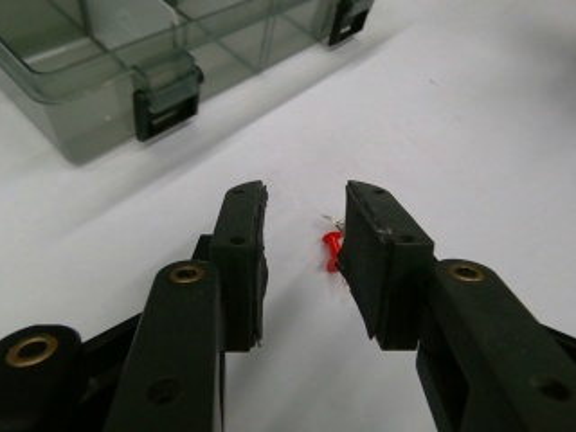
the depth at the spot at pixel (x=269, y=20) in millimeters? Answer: approx. 163mm
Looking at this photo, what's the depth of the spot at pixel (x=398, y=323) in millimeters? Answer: approx. 82mm
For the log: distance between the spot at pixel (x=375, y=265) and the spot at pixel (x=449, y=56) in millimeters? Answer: approx. 201mm
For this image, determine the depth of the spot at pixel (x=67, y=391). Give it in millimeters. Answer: approx. 54mm
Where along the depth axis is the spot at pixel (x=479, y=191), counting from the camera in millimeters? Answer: approx. 179mm
